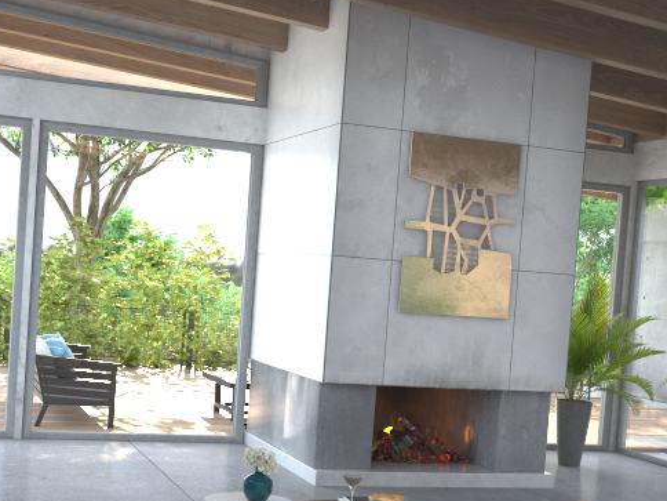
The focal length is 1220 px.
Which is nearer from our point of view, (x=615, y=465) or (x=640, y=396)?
(x=615, y=465)

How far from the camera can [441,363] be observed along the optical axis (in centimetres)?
931

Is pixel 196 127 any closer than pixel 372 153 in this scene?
No

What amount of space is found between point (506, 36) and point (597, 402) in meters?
4.75

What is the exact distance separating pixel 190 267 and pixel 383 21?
299cm

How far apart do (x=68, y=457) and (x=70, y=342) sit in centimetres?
132

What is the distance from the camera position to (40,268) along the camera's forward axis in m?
10.4

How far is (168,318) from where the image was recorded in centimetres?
1081

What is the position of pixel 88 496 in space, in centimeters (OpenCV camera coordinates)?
(-161, 161, 801)

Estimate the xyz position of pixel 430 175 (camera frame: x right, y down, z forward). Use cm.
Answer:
(73, -55, 923)

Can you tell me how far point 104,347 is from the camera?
10.6 meters

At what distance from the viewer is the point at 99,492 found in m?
8.18

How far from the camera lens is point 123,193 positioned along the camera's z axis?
10.7 meters

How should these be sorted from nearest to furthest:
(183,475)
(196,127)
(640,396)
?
(183,475) < (196,127) < (640,396)

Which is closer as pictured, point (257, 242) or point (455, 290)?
point (455, 290)

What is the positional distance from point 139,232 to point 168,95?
120cm

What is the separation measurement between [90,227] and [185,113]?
1.28 metres

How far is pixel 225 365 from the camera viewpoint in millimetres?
10971

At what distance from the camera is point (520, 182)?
31.2 feet

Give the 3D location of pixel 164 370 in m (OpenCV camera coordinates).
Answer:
(-1.49, 1.06, 10.80)

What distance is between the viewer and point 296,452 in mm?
9545

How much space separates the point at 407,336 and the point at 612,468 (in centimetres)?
297

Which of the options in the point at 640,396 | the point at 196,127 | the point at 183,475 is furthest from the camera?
the point at 640,396
